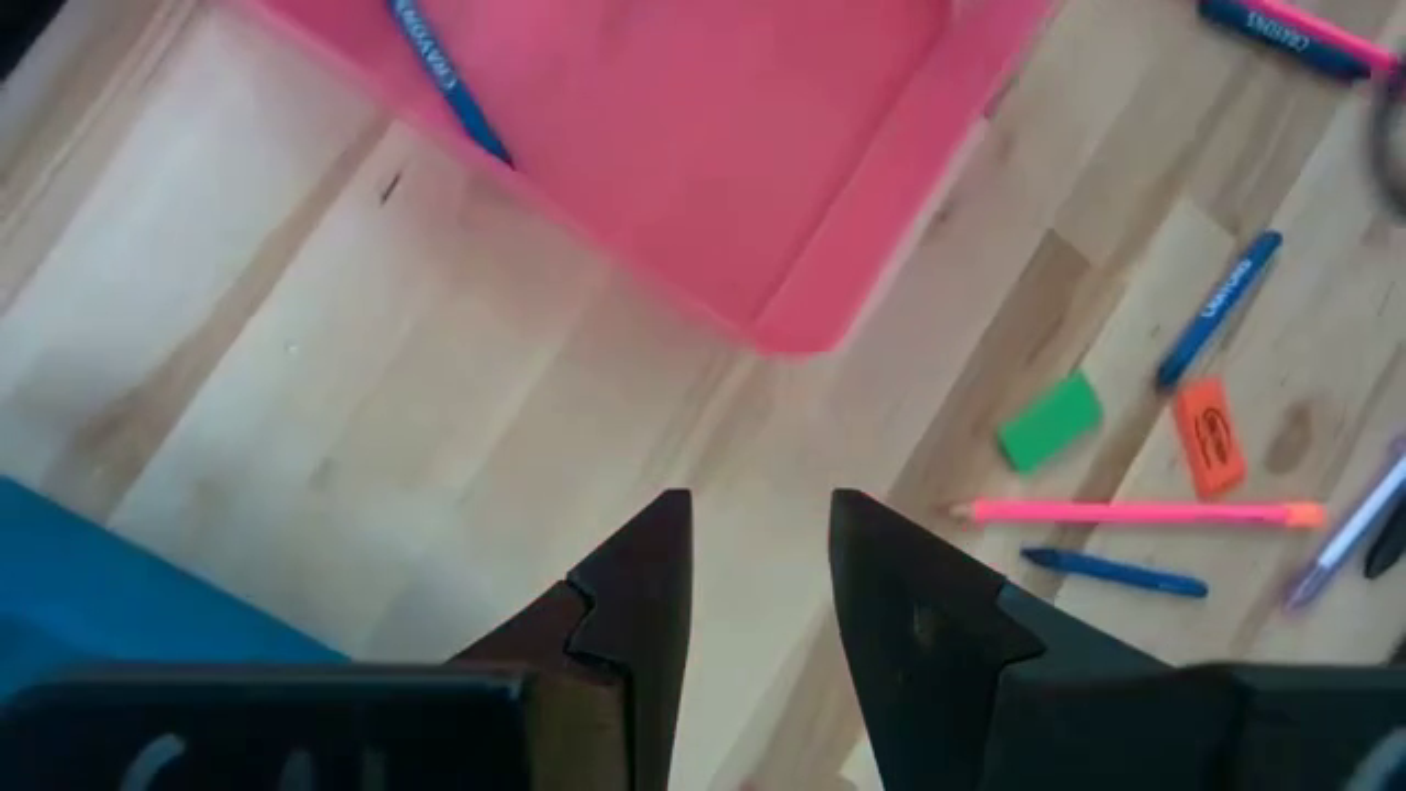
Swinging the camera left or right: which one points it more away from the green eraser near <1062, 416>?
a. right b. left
b. left
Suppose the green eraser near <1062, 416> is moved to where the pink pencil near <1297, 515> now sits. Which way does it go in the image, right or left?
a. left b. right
b. right
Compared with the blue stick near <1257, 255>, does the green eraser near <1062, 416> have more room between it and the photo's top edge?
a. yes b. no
a. yes
